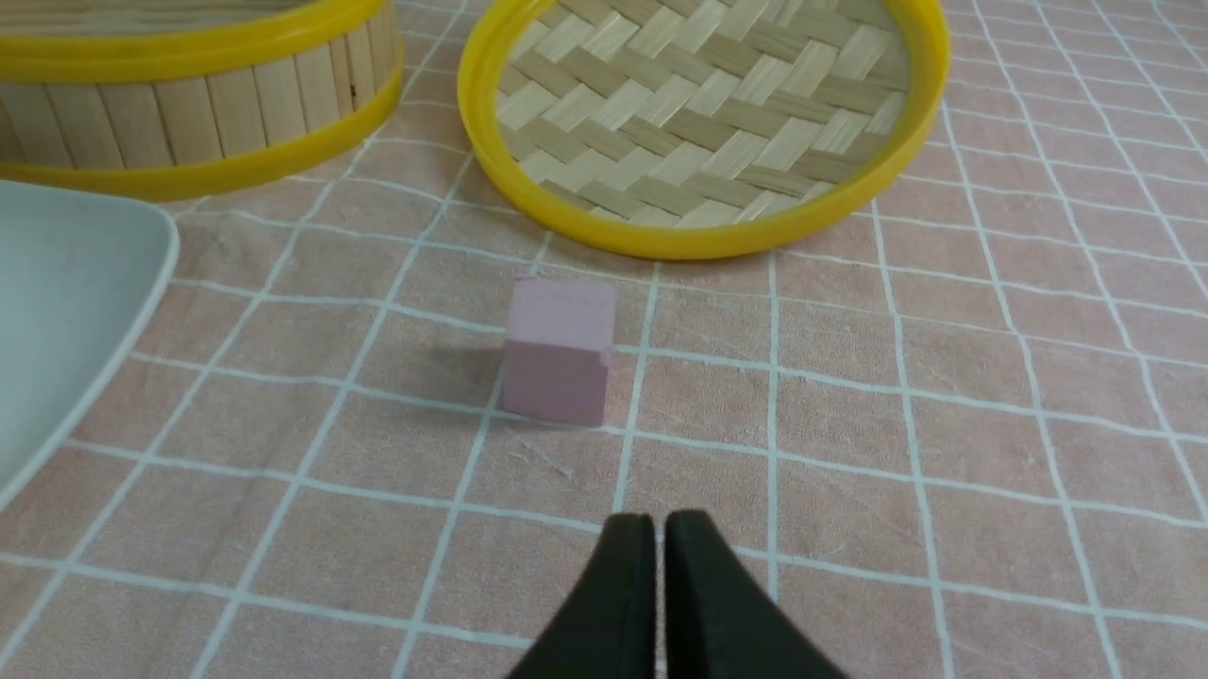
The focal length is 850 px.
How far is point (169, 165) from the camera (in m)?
0.355
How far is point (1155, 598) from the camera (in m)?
0.256
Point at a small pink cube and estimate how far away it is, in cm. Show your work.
Position in the image: (563, 309)
Edges: (549, 420), (565, 280)
Size in the image = √((565 − 549)² + (420 − 280)²) = 141 px
Real size ≈ 4.7 cm
Distance = focal length × real size ÷ size in the image = 850 × 4.7 ÷ 141 = 28.3 cm
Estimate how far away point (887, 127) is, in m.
0.360
